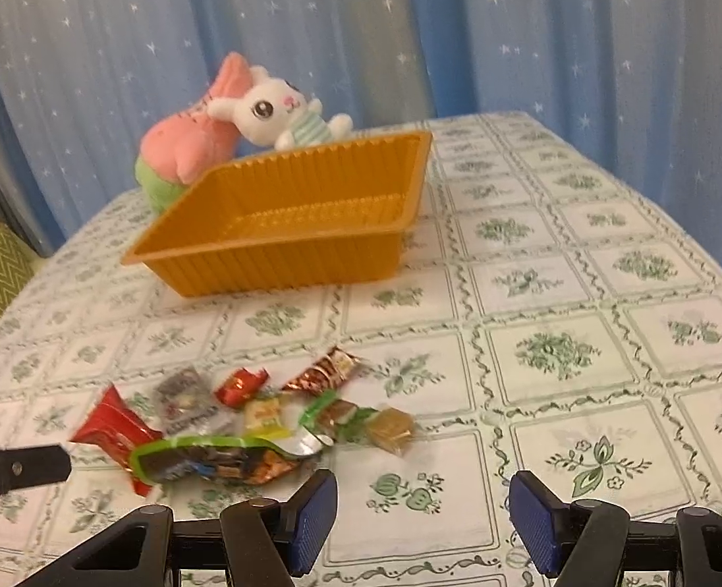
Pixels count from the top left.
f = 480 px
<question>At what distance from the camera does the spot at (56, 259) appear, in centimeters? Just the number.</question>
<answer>67.2</answer>
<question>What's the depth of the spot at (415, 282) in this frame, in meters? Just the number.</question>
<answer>0.392</answer>
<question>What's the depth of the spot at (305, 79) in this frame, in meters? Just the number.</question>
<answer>0.917</answer>
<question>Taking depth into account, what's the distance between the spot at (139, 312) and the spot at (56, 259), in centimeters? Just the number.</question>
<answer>34.2</answer>
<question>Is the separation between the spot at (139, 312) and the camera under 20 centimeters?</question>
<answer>nope</answer>
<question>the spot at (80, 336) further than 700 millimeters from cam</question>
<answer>nope</answer>
